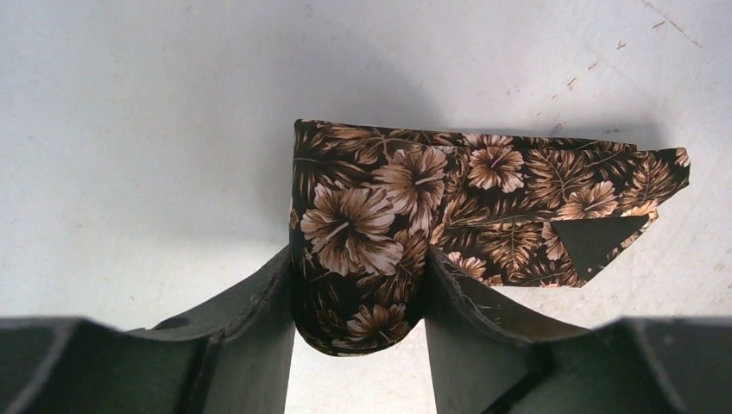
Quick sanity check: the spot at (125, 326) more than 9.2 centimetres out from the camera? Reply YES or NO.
YES

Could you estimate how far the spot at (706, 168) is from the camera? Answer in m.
I'd say 0.195 metres.

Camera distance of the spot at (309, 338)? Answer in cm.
About 11.6 centimetres from the camera.

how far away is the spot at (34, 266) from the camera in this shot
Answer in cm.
13.8 centimetres or so.

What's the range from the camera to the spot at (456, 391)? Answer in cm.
Roughly 8.5 centimetres.

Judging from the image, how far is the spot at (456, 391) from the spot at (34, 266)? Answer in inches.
They're about 6.2 inches apart.

